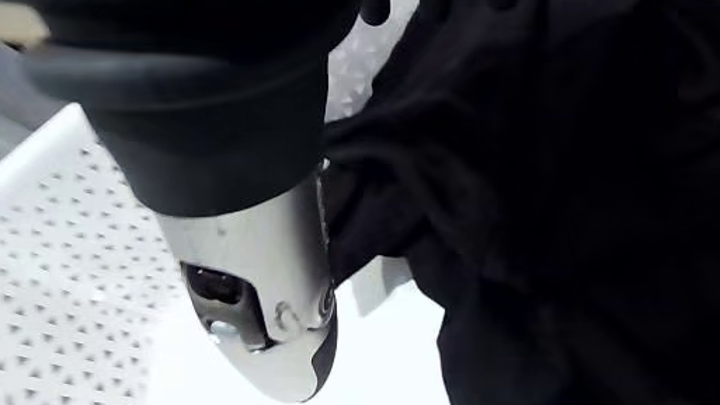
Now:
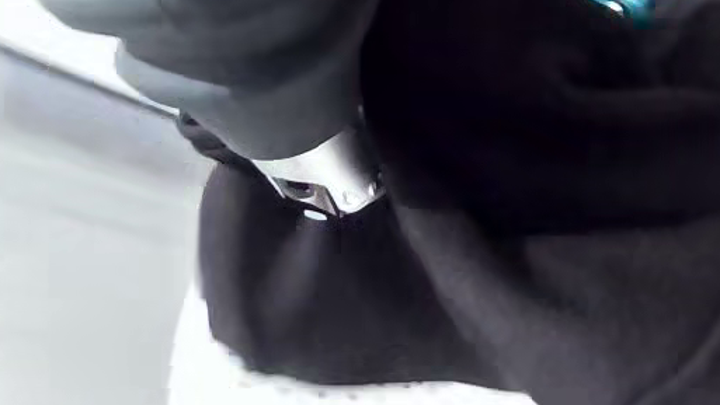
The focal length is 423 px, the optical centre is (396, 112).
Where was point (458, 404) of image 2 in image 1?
out of view
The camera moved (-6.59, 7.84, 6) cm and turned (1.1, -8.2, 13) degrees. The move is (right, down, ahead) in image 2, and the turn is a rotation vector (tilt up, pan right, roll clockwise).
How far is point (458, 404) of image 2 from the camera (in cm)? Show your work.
Same point in image 1: out of view, so can't triangulate
Depth ≈ 12.1 cm
